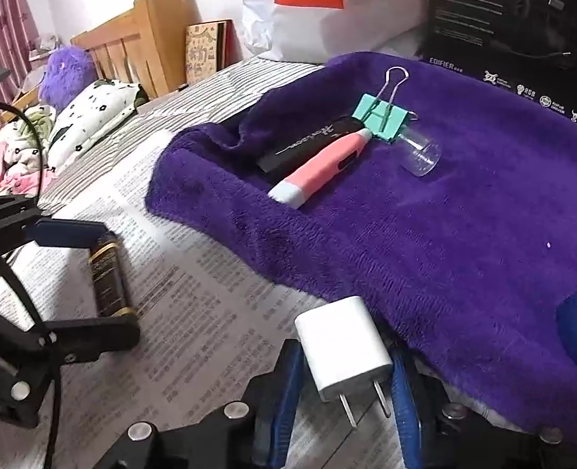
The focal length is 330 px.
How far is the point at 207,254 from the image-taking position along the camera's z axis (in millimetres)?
173

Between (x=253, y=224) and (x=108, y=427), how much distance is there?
0.117 metres

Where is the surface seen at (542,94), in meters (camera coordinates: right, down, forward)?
(0.241, -0.151, 0.227)

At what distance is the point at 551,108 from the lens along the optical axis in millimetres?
227

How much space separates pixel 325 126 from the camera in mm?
214

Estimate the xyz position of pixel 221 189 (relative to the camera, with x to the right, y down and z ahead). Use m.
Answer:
(-0.032, -0.022, 0.153)

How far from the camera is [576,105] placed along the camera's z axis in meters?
0.203

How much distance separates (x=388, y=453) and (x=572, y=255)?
0.144 metres

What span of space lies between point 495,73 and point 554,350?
0.941 ft

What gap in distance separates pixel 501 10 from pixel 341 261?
0.302 metres

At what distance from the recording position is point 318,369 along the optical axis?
98mm

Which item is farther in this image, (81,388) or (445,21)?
(445,21)

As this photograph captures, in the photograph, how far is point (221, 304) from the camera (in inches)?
5.91

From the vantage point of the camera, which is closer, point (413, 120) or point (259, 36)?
point (413, 120)

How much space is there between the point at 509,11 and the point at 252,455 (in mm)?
367

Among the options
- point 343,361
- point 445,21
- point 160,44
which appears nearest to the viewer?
point 343,361

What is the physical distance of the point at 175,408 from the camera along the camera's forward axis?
11.8 centimetres

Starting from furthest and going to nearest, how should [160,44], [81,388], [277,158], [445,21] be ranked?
1. [160,44]
2. [445,21]
3. [277,158]
4. [81,388]

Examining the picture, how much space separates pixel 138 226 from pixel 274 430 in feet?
0.551

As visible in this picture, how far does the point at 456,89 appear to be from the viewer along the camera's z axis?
8.62 inches

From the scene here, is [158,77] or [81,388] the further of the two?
[158,77]

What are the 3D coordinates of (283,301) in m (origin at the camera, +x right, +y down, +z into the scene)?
(-0.002, 0.030, 0.146)

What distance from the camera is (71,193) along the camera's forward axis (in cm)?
25.3
